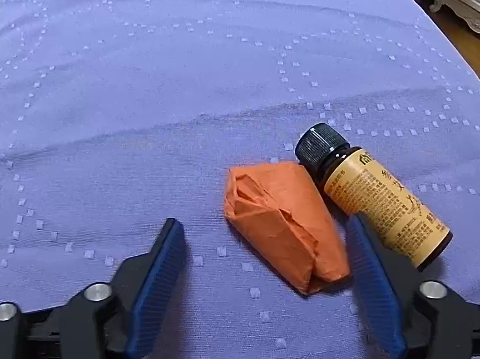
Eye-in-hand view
Q1. Does the left side of the frame lie nearer to the small bottle at column 377, row 196 than the right side does?
A1. no

Q2. After a horizontal flip (left swapped with right), which half of the image would the small bottle at column 377, row 196 be in, right or left?
A2. left

